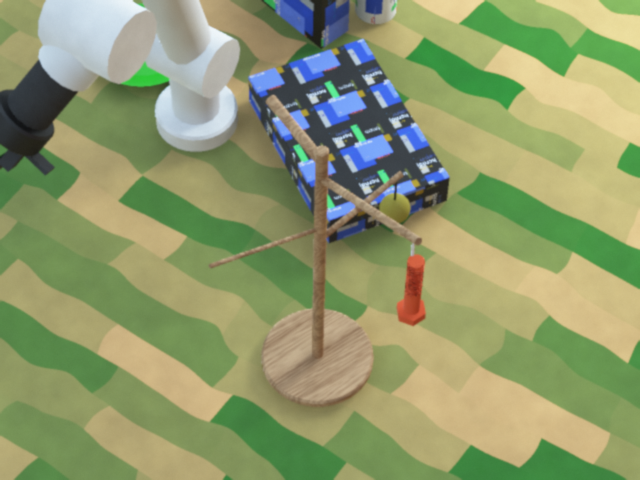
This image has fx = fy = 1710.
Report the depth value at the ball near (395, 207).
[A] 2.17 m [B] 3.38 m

A

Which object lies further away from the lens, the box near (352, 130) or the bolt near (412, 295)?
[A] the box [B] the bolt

A

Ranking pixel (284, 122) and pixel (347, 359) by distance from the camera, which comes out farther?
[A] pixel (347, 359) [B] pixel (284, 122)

A

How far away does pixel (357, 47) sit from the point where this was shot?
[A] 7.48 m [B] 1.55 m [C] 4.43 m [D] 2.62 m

D

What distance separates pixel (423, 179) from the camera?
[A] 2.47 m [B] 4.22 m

A

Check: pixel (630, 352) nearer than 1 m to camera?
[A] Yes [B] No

B

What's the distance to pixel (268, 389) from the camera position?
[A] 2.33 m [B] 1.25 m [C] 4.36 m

A

